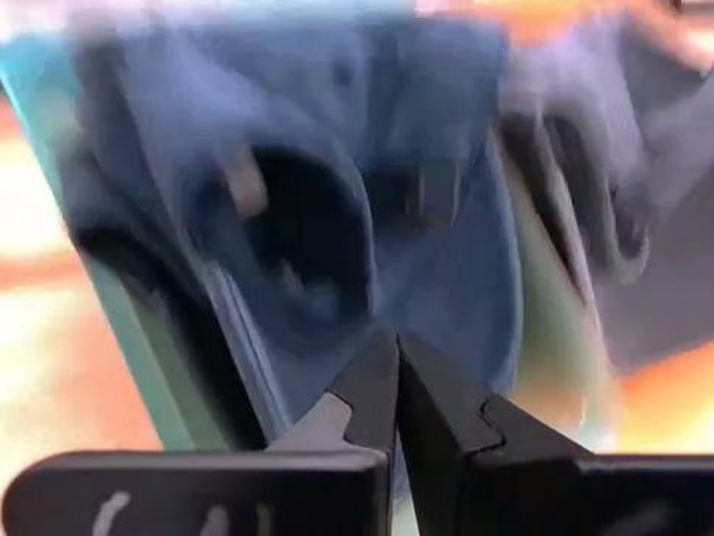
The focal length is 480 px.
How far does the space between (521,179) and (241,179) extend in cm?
13.7

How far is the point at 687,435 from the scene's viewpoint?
0.329 meters

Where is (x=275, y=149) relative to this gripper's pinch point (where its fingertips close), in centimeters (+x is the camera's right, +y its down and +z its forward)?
(-4.1, -6.5, 7.3)

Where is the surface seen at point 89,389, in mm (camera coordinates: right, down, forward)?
(-121, 55, 217)

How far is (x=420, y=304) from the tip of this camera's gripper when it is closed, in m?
0.125

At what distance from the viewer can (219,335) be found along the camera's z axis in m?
0.180

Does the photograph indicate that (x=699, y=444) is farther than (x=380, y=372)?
Yes

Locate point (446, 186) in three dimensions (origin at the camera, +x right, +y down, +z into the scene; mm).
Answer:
(41, -37, 220)

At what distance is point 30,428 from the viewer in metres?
0.205

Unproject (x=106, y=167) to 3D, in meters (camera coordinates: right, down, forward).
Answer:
(-0.085, -0.034, 0.163)

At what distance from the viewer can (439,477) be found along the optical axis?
0.237 feet

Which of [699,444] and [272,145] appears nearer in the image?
[272,145]

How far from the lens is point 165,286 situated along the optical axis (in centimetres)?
17.6

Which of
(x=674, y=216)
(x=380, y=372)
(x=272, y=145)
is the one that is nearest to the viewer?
(x=380, y=372)

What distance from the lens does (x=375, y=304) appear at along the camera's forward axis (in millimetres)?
227

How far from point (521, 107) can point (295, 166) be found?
0.119m

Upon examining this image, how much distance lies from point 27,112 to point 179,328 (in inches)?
3.82

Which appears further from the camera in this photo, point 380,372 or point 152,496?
point 380,372

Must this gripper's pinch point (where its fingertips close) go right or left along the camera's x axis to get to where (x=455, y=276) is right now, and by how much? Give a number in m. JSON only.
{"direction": "right", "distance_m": 0.036}

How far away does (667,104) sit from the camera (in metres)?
0.280

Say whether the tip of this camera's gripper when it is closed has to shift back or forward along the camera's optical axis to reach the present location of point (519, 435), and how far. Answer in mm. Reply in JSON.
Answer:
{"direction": "back", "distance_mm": 47}

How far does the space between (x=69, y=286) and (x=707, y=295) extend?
0.359 metres

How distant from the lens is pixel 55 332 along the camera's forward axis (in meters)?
0.218

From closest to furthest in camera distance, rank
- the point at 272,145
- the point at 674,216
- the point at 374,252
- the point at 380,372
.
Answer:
the point at 380,372, the point at 272,145, the point at 374,252, the point at 674,216

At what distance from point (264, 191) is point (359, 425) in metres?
0.141

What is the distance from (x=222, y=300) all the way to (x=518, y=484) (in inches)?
5.69

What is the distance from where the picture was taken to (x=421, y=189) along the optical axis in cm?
22.1
